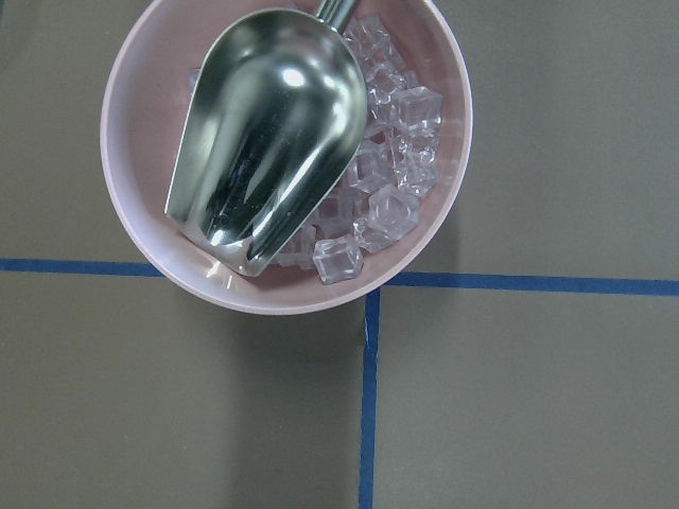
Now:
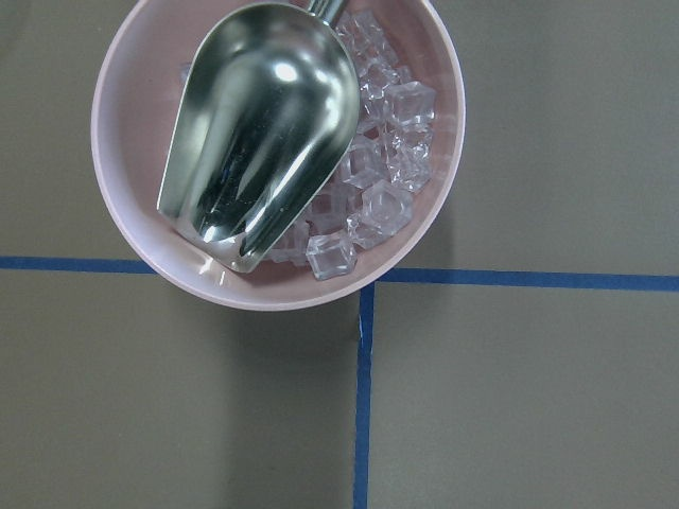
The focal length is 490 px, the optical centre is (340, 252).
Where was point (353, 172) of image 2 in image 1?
[360, 177]
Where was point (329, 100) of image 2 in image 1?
[336, 105]
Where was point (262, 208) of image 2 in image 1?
[269, 212]
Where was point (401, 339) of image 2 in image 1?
[407, 343]
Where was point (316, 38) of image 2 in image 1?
[324, 44]
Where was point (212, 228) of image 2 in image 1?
[220, 232]
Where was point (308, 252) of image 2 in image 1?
[314, 257]
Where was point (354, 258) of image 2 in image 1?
[361, 262]
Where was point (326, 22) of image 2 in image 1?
[334, 28]
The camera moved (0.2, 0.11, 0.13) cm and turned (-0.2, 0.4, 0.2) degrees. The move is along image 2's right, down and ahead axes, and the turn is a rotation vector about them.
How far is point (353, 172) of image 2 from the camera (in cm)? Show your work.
In image 1: (360, 177)
Lens distortion: small
Without the rotation = (360, 177) rotated by (0.2, -0.4, -0.2) degrees = (356, 175)
Shift in x = 356 − 353 = 3 px, too small to triangulate
Estimated depth ≈ 29.7 cm
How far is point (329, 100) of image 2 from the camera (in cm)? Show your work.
In image 1: (336, 105)
Lens distortion: small
Without the rotation = (336, 105) rotated by (0.2, -0.4, -0.2) degrees = (332, 103)
Shift in x = 332 − 329 = 3 px, too small to triangulate
Estimated depth ≈ 25.4 cm
